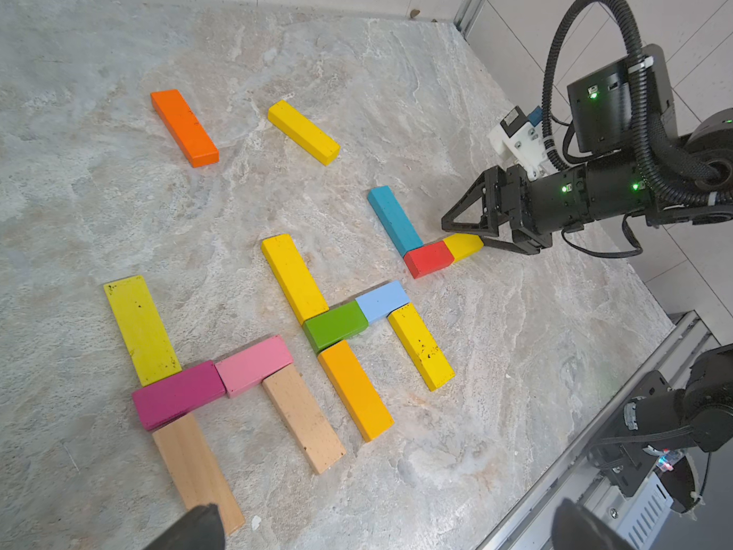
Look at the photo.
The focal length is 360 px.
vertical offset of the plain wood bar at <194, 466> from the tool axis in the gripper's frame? down 126 mm
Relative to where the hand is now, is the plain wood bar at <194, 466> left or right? left
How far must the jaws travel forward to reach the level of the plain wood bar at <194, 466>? around 126 mm
